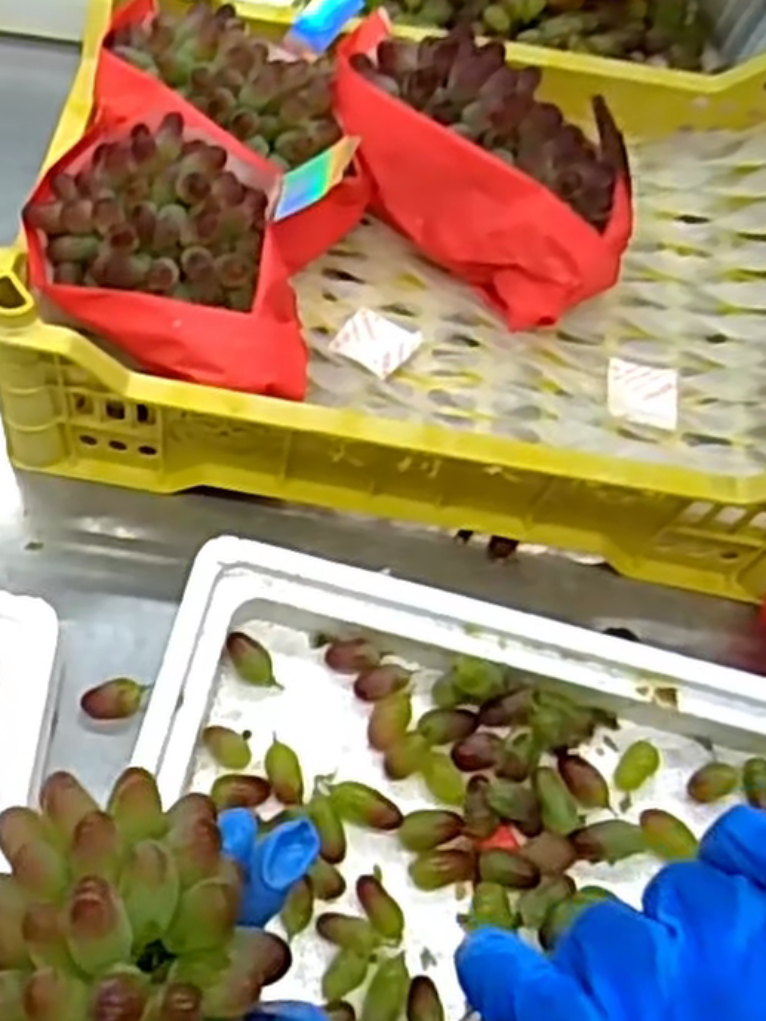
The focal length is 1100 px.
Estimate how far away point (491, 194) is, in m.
0.60
